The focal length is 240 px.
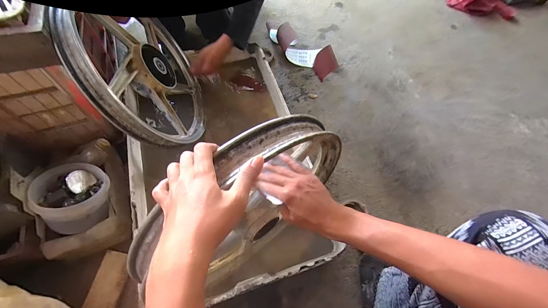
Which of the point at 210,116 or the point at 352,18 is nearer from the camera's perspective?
the point at 210,116

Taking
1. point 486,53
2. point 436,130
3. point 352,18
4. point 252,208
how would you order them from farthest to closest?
point 352,18 > point 486,53 > point 436,130 > point 252,208

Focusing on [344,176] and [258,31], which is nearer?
[344,176]

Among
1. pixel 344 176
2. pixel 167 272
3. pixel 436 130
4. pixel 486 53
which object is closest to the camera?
pixel 167 272

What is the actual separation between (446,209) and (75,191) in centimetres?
104.0

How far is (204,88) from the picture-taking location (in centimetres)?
86.4

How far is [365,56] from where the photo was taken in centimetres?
103.9

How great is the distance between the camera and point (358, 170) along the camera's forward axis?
79.9cm

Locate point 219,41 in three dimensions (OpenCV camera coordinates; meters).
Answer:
(-0.175, -0.362, 0.776)

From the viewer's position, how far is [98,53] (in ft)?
2.445

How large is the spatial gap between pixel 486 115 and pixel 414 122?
38.0 cm

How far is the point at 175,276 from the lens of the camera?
0.189m

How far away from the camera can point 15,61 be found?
1.563ft

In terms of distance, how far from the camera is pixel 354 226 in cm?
34.3

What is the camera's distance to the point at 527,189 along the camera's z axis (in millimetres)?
804

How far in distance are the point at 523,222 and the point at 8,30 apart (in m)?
0.851

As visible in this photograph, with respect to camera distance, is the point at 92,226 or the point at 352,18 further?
the point at 352,18

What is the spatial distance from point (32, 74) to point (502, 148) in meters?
1.351

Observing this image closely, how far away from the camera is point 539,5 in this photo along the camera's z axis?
51.77 inches

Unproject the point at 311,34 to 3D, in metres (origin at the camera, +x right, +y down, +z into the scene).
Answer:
(0.172, -0.547, 1.102)

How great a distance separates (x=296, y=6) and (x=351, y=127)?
2.434 ft

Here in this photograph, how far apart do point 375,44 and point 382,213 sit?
2.526ft

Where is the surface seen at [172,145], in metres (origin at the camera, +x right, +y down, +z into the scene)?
(-0.271, -0.022, 0.643)
